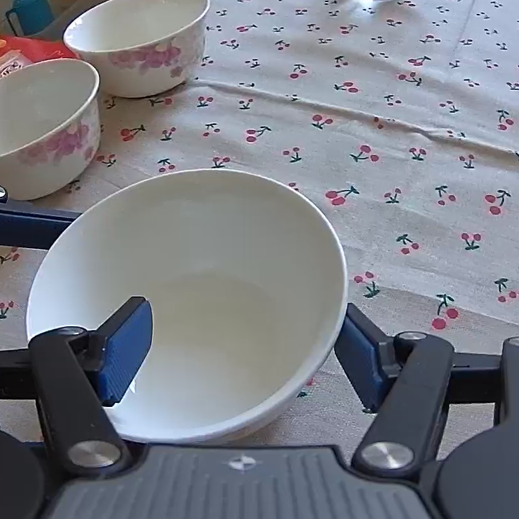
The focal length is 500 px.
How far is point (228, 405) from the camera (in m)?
0.15
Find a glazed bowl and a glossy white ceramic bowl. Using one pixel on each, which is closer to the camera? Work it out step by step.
Glazed bowl: pixel (123, 34), depth ≈ 38.0 cm
Glossy white ceramic bowl: pixel (31, 119), depth ≈ 32.5 cm
Compare the depths: 32.5 < 38.0
Closer: glossy white ceramic bowl
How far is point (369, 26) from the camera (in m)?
0.39
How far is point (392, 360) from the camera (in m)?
0.10
